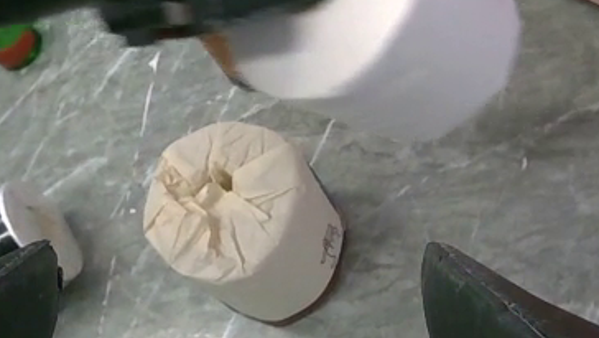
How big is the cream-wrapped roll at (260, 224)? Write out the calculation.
Real span: about 14.5 cm
Edge pixels: (160, 158), (333, 272)
Apparent span = sqrt((333 - 160)^2 + (272 - 158)^2) = 207 px
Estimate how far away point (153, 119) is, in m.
0.618
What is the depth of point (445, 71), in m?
0.291
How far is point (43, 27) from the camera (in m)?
0.745
